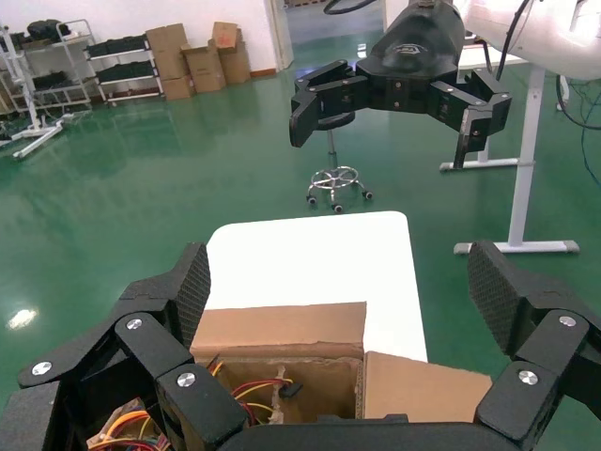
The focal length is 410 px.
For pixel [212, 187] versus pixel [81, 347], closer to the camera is pixel [81, 347].
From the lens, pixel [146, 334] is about 103 mm away.
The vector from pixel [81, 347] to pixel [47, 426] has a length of 25 mm.
